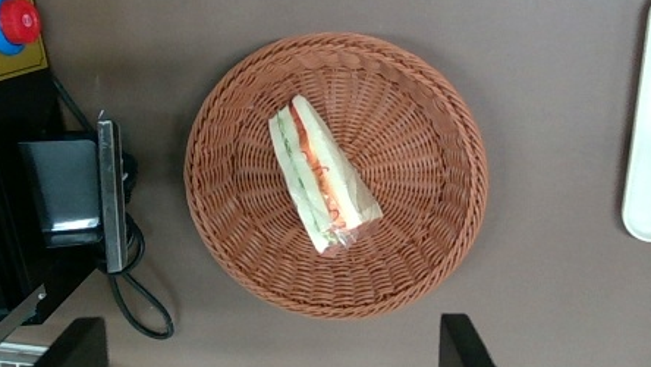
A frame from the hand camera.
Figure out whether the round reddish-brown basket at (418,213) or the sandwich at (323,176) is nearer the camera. The sandwich
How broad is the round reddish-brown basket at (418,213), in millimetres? 293 mm
